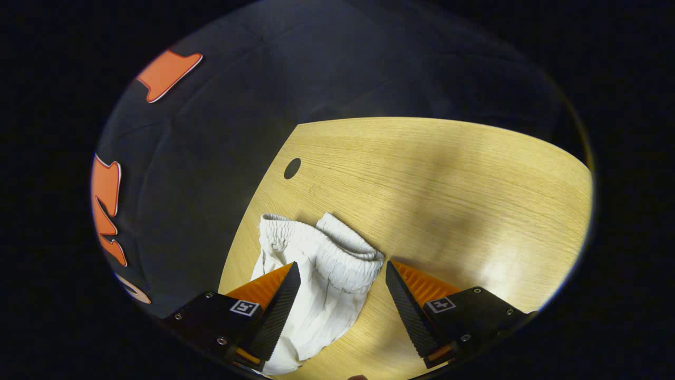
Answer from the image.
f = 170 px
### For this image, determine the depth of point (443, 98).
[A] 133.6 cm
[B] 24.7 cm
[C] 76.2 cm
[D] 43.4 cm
D

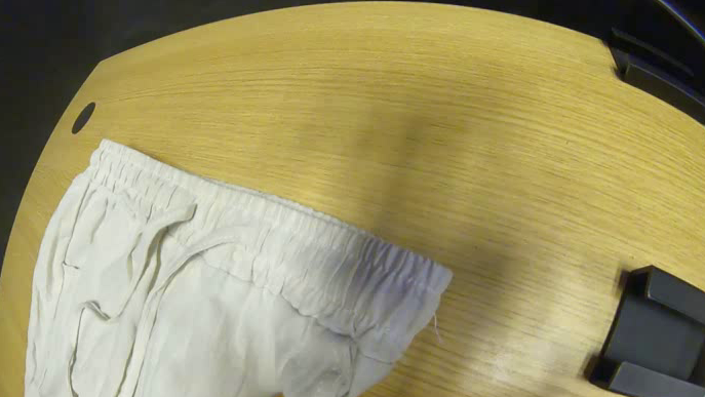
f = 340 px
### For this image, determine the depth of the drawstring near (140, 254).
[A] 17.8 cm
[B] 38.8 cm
A

